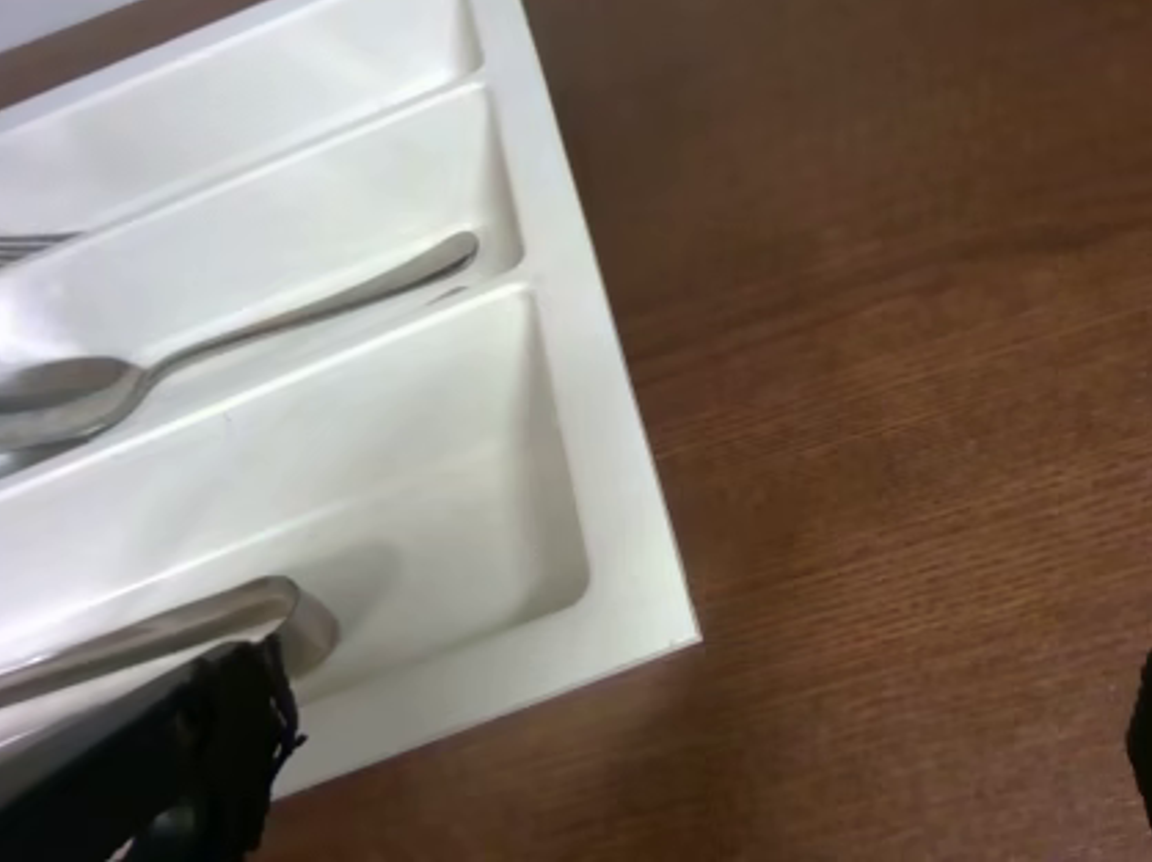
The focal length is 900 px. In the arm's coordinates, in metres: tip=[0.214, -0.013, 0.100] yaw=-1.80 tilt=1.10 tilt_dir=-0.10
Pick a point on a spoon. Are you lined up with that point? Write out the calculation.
Spoon: at (53, 403)
Spot straight below the gripper: (834, 859)
Offset right in the picture ≈ -0.256 m
Offset up in the picture ≈ 0.144 m
Picture right, in the arm's axes = (cos(yaw), sin(yaw)) = (cos(-1.80), sin(-1.80)) = (-0.227, -0.974)
Picture up, in the arm's axes = (-sin(yaw), cos(yaw)) = (0.974, -0.227)
Move = offset right × picture right + offset up × picture up = -0.256 × (-0.227, -0.974) + 0.144 × (0.974, -0.227) = (0.198, 0.217) m
New position = tip + move = (0.214, -0.013) + (0.198, 0.217) = (0.412, 0.204) m
Distance to move = √(0.198² + 0.217²) = 0.294 m
Lined up (within 0.02 m)? 0.294 ≥ 0.02, so no
